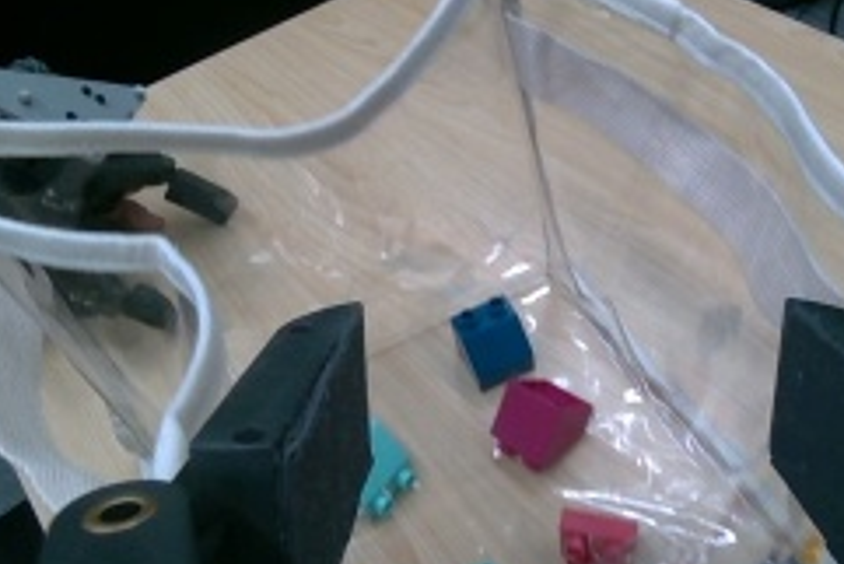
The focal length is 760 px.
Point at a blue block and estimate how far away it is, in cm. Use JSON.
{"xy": [492, 341], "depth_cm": 38.0}
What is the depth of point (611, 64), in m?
0.289
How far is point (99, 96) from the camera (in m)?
0.379
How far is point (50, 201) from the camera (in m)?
0.383
